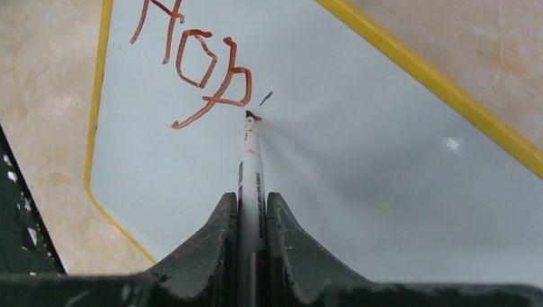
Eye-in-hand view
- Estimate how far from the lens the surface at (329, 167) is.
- 18 cm
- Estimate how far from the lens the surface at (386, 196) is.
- 17 cm
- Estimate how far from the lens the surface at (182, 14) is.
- 18 cm
